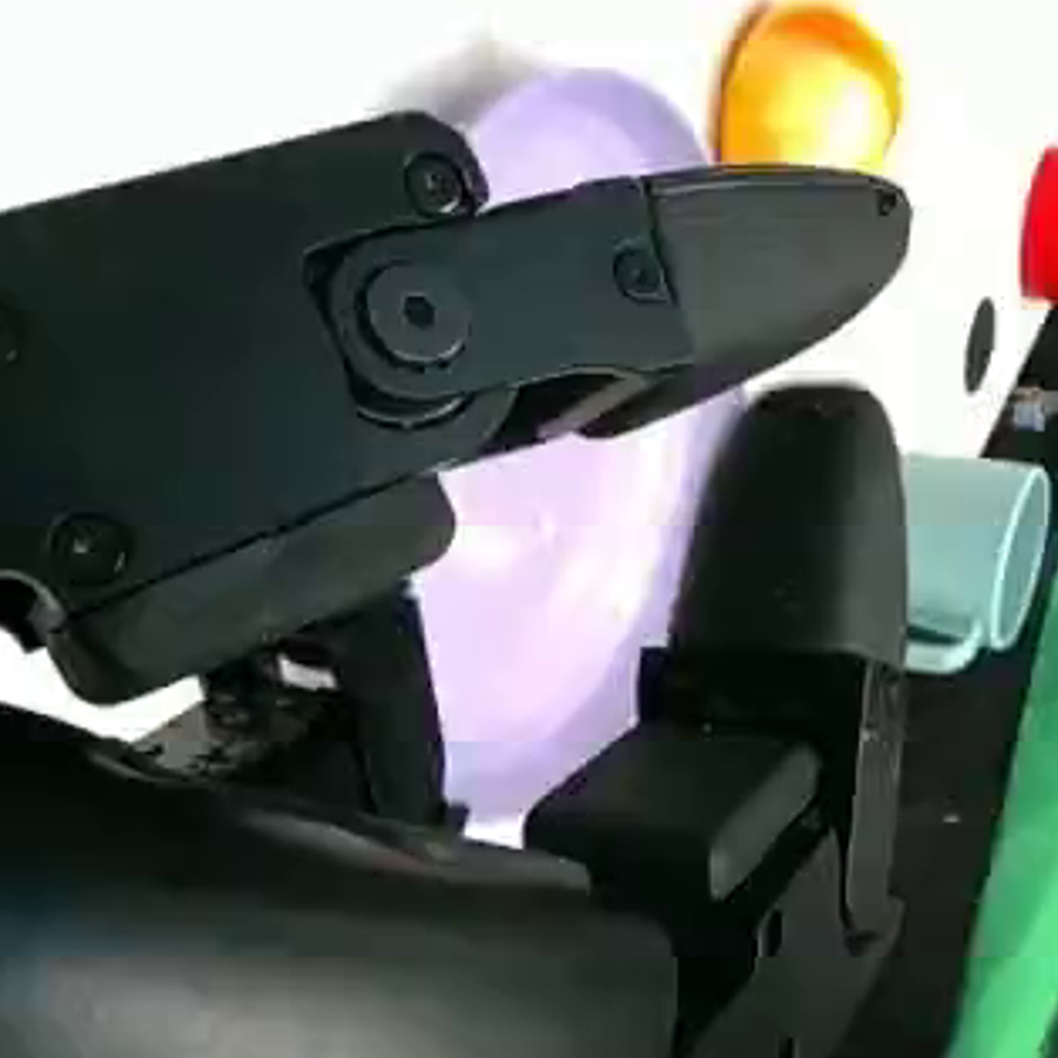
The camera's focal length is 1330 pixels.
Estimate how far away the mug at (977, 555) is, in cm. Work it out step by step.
Physical span ≈ 8.3 cm
Endpoints: (977, 459), (977, 655)
Span in pixels = 655 − 459 = 196 px
Depth = focal length × physical span ÷ span in pixels = 1330 × 8.3 ÷ 196 = 56.3 cm
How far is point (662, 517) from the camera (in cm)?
42.9
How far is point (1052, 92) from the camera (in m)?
0.792
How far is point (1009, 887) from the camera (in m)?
0.951
